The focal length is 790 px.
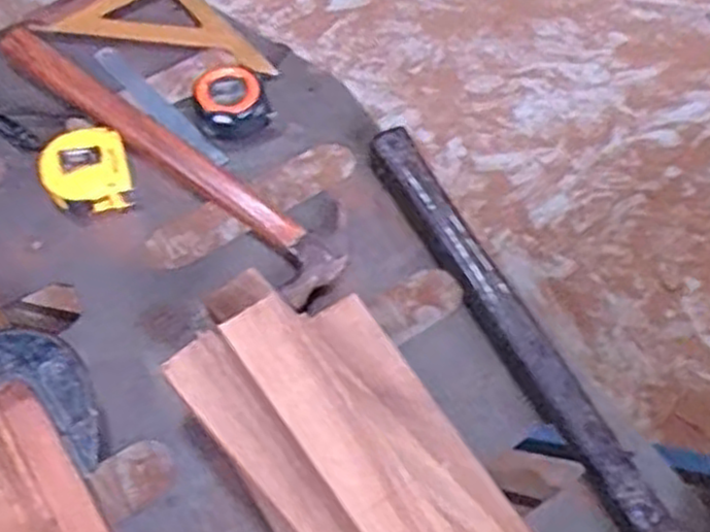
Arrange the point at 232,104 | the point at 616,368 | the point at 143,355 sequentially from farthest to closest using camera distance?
the point at 616,368
the point at 232,104
the point at 143,355

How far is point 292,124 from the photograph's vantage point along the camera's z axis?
0.681 metres

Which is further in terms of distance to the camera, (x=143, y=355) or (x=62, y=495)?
(x=143, y=355)

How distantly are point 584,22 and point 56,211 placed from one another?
150.4cm

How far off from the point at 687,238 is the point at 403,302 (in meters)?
1.158

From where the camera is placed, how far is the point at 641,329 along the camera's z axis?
148.8 centimetres

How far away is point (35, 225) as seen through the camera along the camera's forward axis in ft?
2.053

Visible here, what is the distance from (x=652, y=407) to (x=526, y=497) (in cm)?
96.5

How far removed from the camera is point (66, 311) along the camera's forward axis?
1.984 feet

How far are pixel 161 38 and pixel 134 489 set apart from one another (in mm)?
406

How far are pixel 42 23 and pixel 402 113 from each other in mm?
1073

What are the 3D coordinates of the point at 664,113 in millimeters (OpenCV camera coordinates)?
(671, -331, 1709)

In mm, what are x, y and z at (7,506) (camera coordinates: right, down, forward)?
(-216, 149, 487)

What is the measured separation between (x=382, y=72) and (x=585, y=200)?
53.2 centimetres

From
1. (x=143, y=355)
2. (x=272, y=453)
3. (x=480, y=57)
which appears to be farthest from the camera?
(x=480, y=57)

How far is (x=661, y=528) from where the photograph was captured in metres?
0.508

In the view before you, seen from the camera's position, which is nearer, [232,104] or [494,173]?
[232,104]

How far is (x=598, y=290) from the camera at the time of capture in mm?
1518

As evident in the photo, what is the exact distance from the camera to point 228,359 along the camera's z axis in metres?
0.499

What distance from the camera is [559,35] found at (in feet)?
5.878

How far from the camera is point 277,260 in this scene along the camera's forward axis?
60.5 centimetres

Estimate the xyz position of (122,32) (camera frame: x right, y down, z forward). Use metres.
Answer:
(-0.218, -0.218, 0.729)
